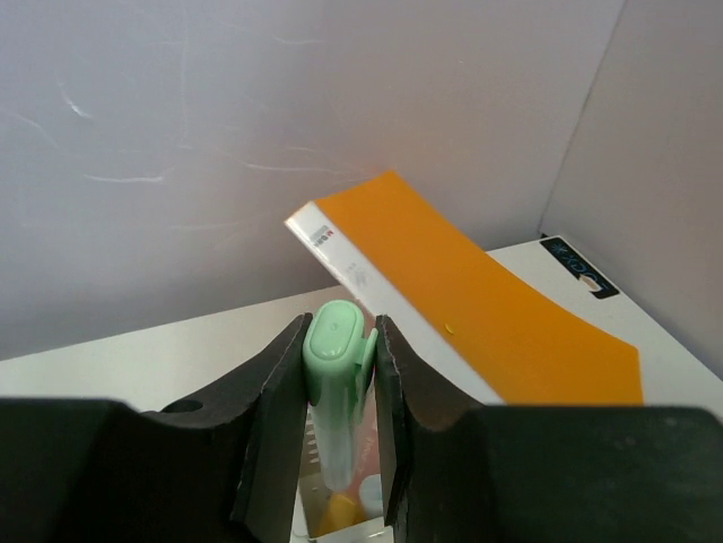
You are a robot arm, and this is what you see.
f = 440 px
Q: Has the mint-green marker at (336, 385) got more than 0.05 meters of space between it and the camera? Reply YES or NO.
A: YES.
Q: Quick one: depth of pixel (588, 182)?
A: About 0.523 meters.
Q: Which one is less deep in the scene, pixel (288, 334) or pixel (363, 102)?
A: Pixel (288, 334).
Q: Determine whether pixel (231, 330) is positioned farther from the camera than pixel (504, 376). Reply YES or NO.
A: YES.
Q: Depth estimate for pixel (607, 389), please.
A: About 0.381 meters.
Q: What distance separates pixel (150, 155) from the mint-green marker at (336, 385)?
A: About 0.327 meters.
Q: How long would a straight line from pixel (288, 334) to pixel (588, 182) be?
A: About 0.509 meters.
